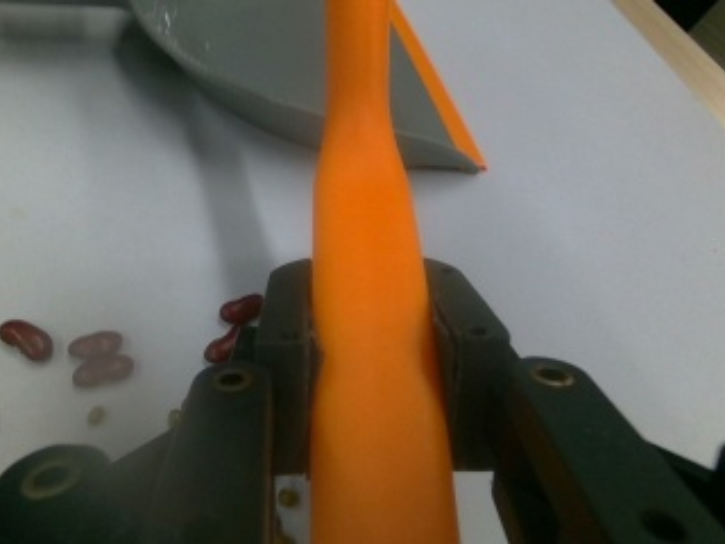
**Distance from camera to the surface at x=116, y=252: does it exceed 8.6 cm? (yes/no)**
yes

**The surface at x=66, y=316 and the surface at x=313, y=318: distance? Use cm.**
9.9

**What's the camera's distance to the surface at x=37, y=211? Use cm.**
15.9

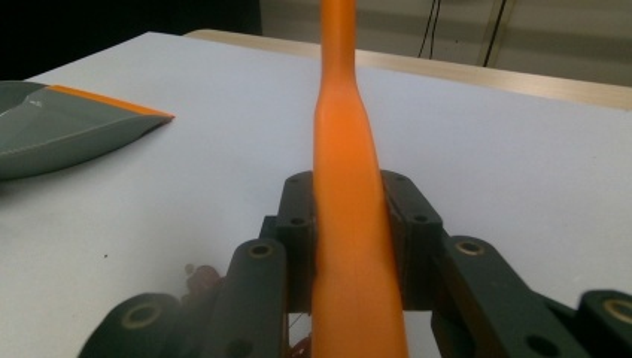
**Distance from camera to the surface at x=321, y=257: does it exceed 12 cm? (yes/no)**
no

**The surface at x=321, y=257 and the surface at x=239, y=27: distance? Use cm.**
124.4

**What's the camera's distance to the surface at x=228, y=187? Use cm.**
21.8

